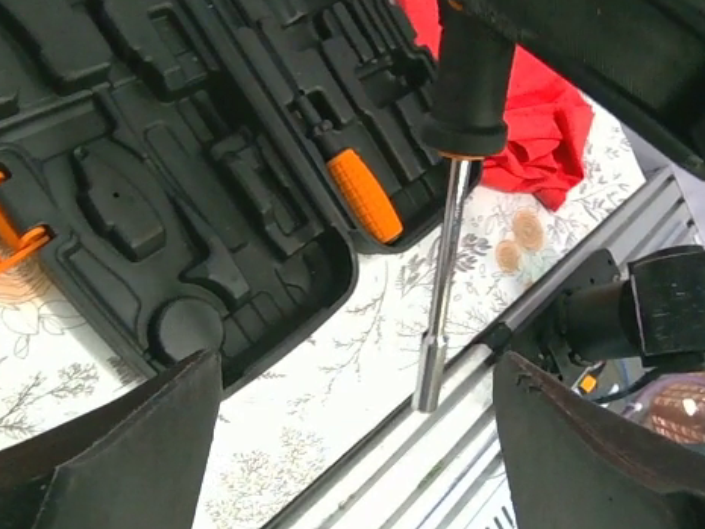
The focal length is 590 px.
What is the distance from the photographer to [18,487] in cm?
6.8

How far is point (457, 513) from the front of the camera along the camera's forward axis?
39.5cm

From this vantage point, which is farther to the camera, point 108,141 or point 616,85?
point 108,141

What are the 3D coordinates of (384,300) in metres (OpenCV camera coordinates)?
(0.022, 0.025, 0.401)

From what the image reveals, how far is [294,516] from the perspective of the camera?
330 millimetres

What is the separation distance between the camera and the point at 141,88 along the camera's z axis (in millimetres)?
325

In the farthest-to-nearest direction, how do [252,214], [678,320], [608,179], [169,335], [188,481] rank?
[608,179], [678,320], [252,214], [169,335], [188,481]

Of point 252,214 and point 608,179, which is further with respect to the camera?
point 608,179

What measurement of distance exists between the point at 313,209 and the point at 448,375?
16.1cm

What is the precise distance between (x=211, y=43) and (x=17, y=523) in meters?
0.309

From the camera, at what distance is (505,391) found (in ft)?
0.453

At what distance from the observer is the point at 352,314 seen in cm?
38.4

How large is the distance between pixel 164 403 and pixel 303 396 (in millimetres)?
244

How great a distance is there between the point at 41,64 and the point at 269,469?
235mm

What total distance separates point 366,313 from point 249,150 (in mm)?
128

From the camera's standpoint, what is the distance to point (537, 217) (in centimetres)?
52.5

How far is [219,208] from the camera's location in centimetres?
33.1

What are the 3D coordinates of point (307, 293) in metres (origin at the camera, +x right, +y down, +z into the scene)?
(-0.027, 0.018, 0.357)

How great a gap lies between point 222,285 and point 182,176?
0.065 meters

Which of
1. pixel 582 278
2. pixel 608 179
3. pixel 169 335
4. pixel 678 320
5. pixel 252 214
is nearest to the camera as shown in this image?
pixel 169 335

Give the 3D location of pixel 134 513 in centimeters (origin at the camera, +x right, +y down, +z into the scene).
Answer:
(-3.6, 4.1, 9.6)

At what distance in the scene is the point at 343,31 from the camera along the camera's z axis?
15.85 inches

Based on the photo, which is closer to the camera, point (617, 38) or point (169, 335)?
point (617, 38)
